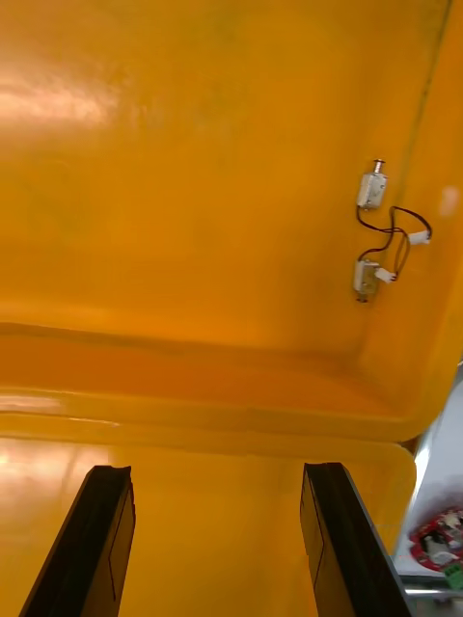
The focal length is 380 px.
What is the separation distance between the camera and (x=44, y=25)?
7.72 inches

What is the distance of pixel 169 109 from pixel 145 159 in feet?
0.101

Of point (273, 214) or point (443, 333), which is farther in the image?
point (273, 214)

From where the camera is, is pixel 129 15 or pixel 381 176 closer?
pixel 129 15

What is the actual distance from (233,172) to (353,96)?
0.267ft

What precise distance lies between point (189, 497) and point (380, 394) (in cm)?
16.5

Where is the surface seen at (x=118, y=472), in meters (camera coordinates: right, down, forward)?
(-0.027, 0.045, 0.097)

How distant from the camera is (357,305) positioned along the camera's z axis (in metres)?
0.255

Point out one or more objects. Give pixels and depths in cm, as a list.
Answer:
- yellow bin (194, 194): 22.6 cm

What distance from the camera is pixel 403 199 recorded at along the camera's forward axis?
23.5cm

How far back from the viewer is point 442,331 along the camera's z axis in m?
0.192

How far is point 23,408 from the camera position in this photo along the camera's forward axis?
0.187 meters

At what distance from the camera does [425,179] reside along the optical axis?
0.218 m

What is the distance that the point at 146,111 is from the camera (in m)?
0.212

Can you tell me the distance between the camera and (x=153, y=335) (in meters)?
0.249

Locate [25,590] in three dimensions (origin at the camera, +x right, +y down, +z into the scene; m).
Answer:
(-0.158, 0.234, 0.301)

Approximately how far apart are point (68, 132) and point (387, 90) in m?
0.185

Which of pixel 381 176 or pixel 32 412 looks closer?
pixel 32 412
